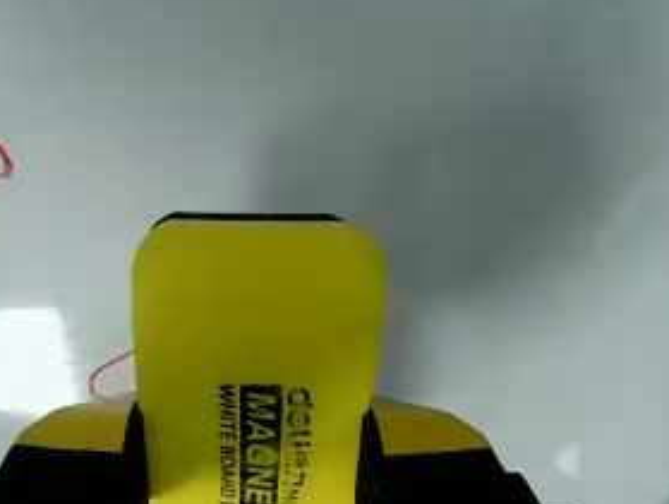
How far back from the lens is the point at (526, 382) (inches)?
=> 7.4 in
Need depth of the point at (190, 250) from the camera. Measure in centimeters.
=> 8.5 cm
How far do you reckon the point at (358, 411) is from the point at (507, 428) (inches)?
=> 4.9 in
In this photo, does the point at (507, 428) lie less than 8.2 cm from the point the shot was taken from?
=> No
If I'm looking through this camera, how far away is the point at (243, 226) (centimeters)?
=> 8.7 cm
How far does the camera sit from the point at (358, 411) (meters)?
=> 0.093 m
